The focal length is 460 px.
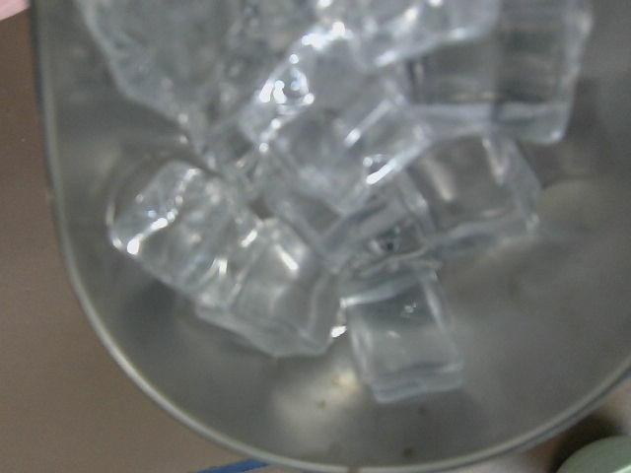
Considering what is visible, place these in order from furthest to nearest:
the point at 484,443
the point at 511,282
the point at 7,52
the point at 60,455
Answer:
the point at 60,455, the point at 7,52, the point at 511,282, the point at 484,443

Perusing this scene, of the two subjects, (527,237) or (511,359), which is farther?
(527,237)

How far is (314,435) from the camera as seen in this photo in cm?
13.9

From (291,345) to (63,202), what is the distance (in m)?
0.09

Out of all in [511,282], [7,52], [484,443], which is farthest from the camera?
[7,52]

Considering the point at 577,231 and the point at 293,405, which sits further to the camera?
the point at 577,231

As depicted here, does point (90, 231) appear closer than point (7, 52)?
Yes

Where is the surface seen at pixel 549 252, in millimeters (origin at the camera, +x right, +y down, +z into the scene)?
(89, 7, 174)

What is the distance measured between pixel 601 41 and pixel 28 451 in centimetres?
42.7

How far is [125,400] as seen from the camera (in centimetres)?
32.8

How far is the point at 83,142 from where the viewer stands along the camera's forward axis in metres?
0.17

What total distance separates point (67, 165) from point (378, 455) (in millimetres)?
145

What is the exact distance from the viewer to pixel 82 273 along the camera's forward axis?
0.484ft

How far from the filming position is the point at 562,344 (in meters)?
0.16

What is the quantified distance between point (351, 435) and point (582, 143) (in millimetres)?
144

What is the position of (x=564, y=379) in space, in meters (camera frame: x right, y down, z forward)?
(0.082, 0.048, 0.151)

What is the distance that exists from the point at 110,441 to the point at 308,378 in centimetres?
25.5

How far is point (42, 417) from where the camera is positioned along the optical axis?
326 millimetres

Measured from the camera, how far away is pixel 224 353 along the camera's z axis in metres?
0.15

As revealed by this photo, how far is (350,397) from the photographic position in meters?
0.15

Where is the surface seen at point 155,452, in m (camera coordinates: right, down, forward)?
(-0.120, 0.162, 0.339)

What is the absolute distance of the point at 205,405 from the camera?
0.453 feet

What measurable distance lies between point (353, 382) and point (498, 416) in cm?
4.7
